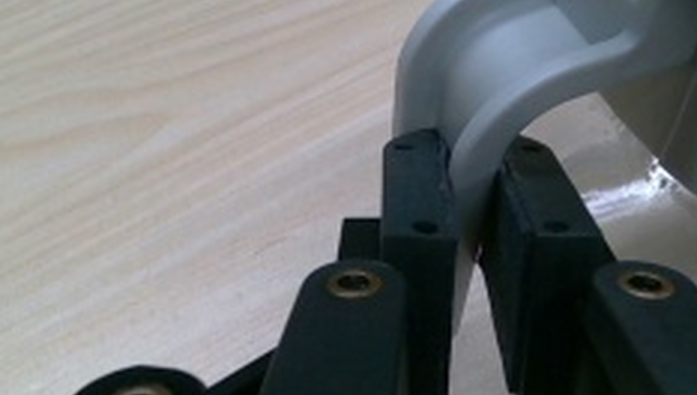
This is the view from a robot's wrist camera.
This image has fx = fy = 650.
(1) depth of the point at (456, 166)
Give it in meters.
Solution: 0.099
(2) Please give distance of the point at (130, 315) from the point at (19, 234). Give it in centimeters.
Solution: 4.3
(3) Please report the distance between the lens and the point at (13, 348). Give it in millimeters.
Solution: 164
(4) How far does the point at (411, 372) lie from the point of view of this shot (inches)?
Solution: 3.4
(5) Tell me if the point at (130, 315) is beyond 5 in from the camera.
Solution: yep
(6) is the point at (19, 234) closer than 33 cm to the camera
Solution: yep
